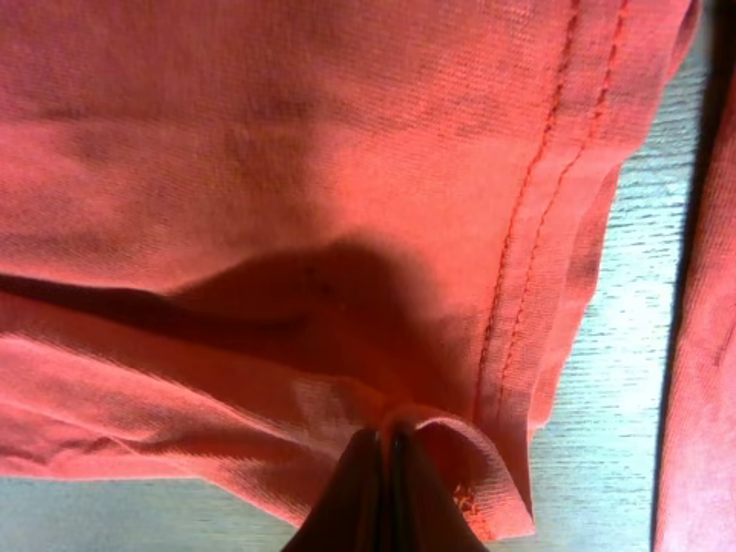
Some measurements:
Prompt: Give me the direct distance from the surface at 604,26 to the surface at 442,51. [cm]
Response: 2.9 cm.

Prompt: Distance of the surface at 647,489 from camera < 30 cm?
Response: Yes.

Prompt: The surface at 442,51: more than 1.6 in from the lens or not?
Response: Yes.

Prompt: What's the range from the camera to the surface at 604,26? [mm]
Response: 86 mm.

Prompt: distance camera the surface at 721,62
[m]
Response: 0.092 m.

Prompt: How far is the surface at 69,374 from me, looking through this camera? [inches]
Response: 6.0 in.

